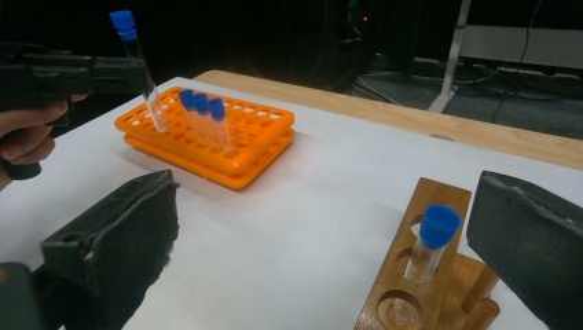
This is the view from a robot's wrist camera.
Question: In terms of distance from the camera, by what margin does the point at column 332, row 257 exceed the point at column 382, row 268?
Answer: 4.1 in

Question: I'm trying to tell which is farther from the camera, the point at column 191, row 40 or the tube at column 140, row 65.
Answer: the point at column 191, row 40

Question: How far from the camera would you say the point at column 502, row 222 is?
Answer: 3.0 in

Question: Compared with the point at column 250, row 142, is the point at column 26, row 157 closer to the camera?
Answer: yes

